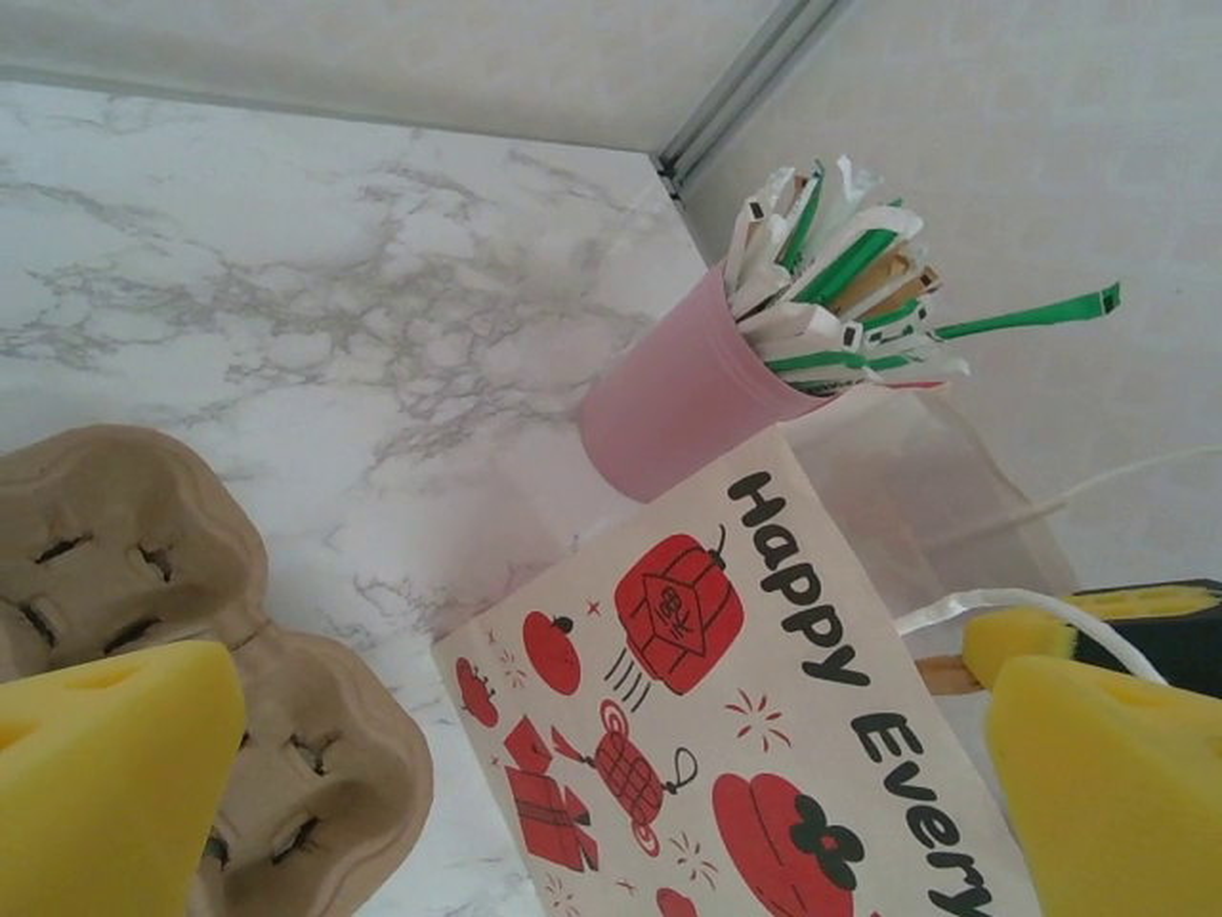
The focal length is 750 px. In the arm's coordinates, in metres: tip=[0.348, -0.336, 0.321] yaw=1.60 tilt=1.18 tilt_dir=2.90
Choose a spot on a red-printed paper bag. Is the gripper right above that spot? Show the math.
Red-printed paper bag: at (701, 721)
Spot straight below the gripper: (235, 851)
Offset right in the picture ≈ 0.115 m
Offset up in the picture ≈ 0.037 m
Picture right, in the arm's axes = (cos(yaw), sin(yaw)) = (cos(1.60), sin(1.60)) = (-0.029, 1.000)
Picture up, in the arm's axes = (-sin(yaw), cos(yaw)) = (-1.000, -0.029)
Move = offset right × picture right + offset up × picture up = 0.115 × (-0.029, 1.000) + 0.037 × (-1.000, -0.029) = (-0.040, 0.114) m
New position = tip + move = (0.348, -0.336) + (-0.040, 0.114) = (0.308, -0.222) m
Distance to move = √((-0.040)² + 0.114²) = 0.121 m
Lined up (within 0.02 m)? 0.121 ≥ 0.02, so no
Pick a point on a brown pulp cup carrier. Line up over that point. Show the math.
Brown pulp cup carrier: at (128, 549)
Spot straight below the gripper: (235, 851)
Offset right in the picture ≈ -0.074 m
Offset up in the picture ≈ 0.111 m
Picture right, in the arm's axes = (cos(yaw), sin(yaw)) = (cos(1.60), sin(1.60)) = (-0.029, 1.000)
Picture up, in the arm's axes = (-sin(yaw), cos(yaw)) = (-1.000, -0.029)
Move = offset right × picture right + offset up × picture up = -0.074 × (-0.029, 1.000) + 0.111 × (-1.000, -0.029) = (-0.109, -0.077) m
New position = tip + move = (0.348, -0.336) + (-0.109, -0.077) = (0.239, -0.413) m
Distance to move = √((-0.109)² + (-0.077)²) = 0.133 m
Already lined up (within 0.02 m)? 0.133 ≥ 0.02, so no
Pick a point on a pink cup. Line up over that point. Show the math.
Pink cup: at (690, 392)
Spot straight below the gripper: (235, 851)
Offset right in the picture ≈ 0.174 m
Offset up in the picture ≈ 0.248 m
Picture right, in the arm's axes = (cos(yaw), sin(yaw)) = (cos(1.60), sin(1.60)) = (-0.029, 1.000)
Picture up, in the arm's axes = (-sin(yaw), cos(yaw)) = (-1.000, -0.029)
Move = offset right × picture right + offset up × picture up = 0.174 × (-0.029, 1.000) + 0.248 × (-1.000, -0.029) = (-0.253, 0.167) m
New position = tip + move = (0.348, -0.336) + (-0.253, 0.167) = (0.095, -0.169) m
Distance to move = √((-0.253)² + 0.167²) = 0.303 m
Already lined up (within 0.02 m)? 0.303 ≥ 0.02, so no
